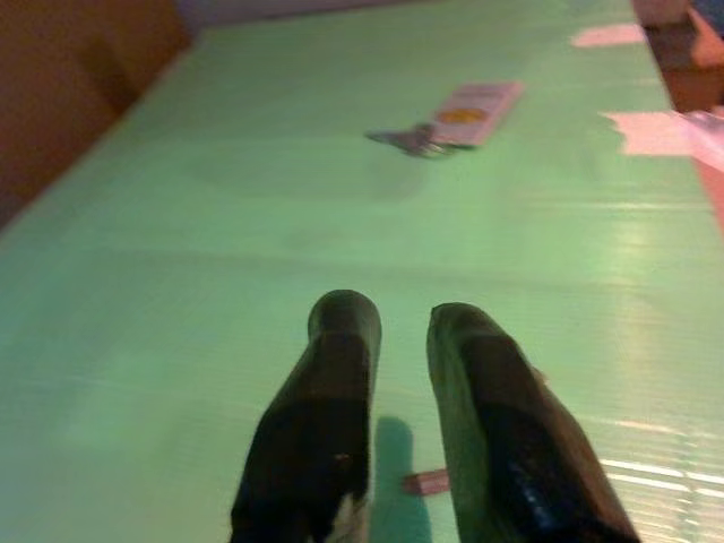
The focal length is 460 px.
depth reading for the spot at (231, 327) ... 0.232 m.
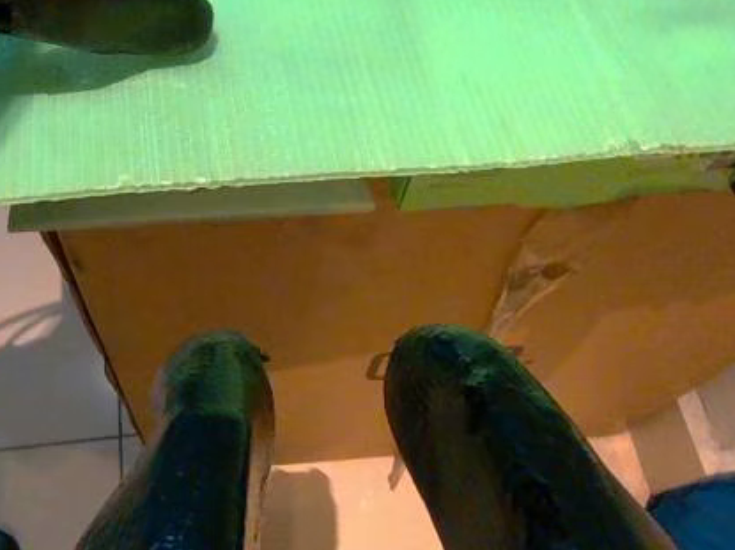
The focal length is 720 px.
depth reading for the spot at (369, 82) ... 0.207 m.
